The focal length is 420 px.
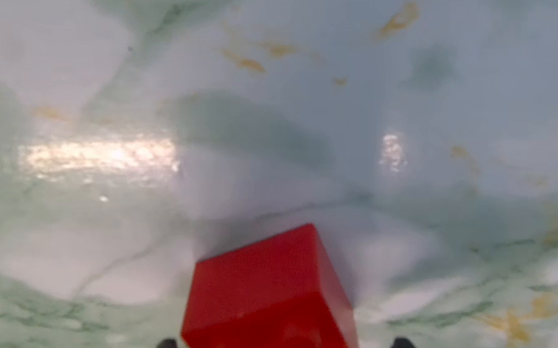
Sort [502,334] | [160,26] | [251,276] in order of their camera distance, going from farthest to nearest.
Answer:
1. [502,334]
2. [251,276]
3. [160,26]

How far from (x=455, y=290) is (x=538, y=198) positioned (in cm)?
3.0

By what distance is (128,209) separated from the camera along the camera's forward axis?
9.5cm

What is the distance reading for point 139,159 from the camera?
0.088 meters

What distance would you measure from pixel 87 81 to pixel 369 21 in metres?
0.055

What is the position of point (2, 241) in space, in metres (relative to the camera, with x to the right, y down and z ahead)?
(-0.065, 0.014, 0.098)

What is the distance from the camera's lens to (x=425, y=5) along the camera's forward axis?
0.074 metres

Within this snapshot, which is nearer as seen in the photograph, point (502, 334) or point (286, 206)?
point (286, 206)

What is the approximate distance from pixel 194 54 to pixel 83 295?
6.7 centimetres

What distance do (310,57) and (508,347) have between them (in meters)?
0.098

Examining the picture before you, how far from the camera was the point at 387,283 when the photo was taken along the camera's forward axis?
109 mm

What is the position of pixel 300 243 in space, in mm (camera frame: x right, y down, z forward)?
(5, 14, 96)

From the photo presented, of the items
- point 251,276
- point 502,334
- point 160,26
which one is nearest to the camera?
point 160,26

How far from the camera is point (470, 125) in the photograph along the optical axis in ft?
0.285

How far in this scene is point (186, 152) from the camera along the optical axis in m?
0.088

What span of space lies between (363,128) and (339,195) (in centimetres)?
1.6

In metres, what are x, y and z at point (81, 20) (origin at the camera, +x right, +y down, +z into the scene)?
(-0.036, -0.026, 0.073)

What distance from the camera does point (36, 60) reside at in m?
0.076

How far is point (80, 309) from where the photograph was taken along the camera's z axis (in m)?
0.110

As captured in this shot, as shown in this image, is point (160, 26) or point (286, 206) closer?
point (160, 26)

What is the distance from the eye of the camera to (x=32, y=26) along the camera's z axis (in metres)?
0.073
